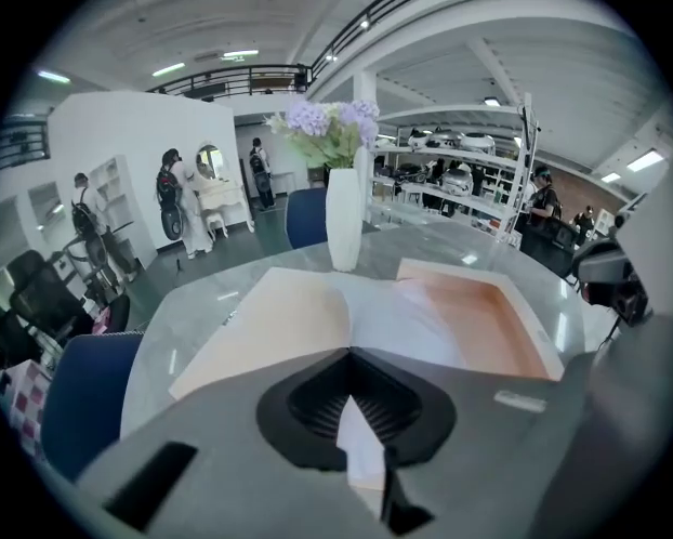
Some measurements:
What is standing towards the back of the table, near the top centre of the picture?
It is a white vase holding a bunch of flowers.
What's the z-distance of the sheet at (400, 315) from the camera (mm)? A rough figure will do.
253 mm
Looking at this photo, what's the depth of the point at (480, 319) (mm)? A rough figure will do.
214 mm
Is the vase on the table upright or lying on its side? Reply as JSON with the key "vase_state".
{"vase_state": "upright"}
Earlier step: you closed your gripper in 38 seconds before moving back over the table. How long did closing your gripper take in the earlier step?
38 seconds
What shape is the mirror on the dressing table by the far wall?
Round or oval
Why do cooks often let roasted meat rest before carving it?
Resting helps the meat hold on to its juices when it is cut.
